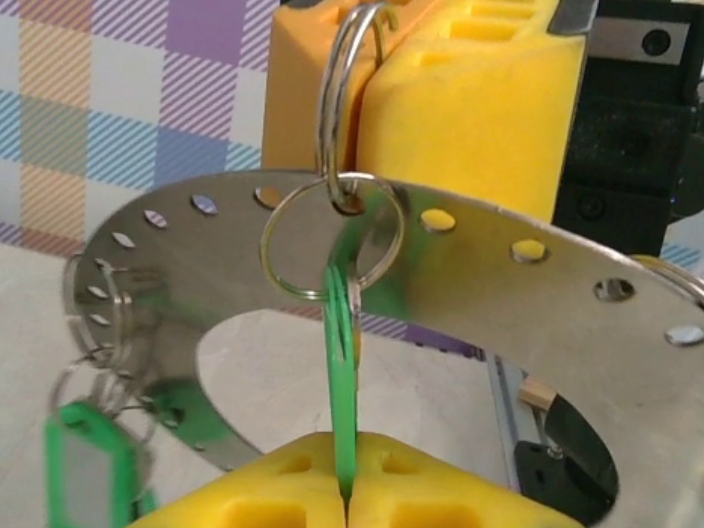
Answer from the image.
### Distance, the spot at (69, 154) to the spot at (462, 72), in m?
About 0.759 m.

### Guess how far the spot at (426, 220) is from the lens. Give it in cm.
Looks like 7.4 cm.

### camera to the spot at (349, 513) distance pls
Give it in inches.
Approximately 2.7 in.

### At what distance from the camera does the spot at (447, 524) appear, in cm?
Maybe 7.3 cm.

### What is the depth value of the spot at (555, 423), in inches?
I'd say 16.4 in.

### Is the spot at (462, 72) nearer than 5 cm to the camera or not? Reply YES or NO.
NO

